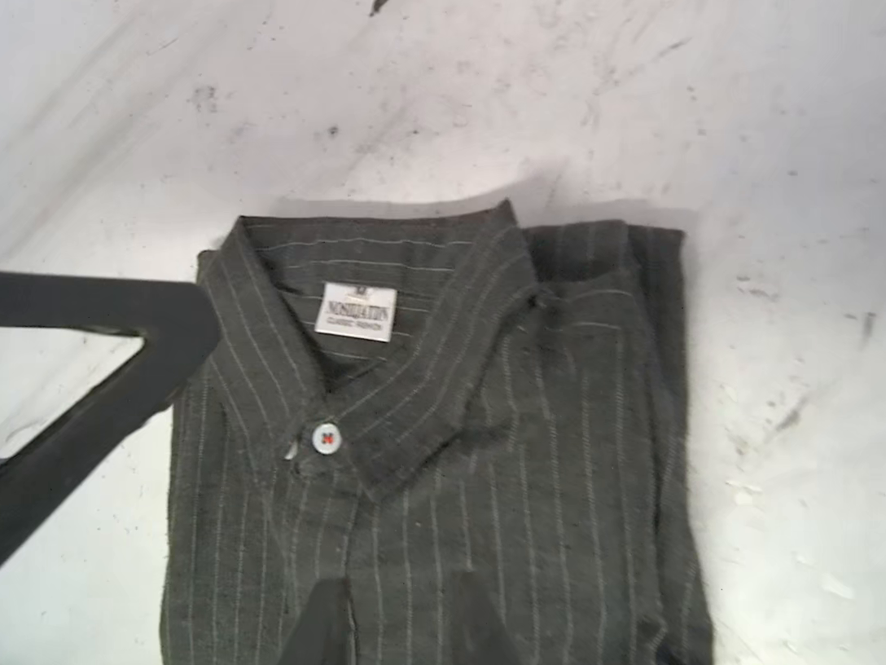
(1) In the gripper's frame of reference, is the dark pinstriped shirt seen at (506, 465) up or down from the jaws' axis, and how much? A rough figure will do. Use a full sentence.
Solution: The TCP, moving up or down in the gripper's own frame to center on the dark pinstriped shirt seen at (506, 465), needs to go 6 centimetres down.
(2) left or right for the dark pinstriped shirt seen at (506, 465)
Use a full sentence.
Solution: Relative to my fingers, the dark pinstriped shirt is on my right.
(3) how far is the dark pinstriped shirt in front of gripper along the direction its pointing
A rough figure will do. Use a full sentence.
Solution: The axial distance from the jaws to the dark pinstriped shirt is 9 centimetres.
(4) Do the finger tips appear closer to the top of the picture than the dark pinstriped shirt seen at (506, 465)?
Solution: No.
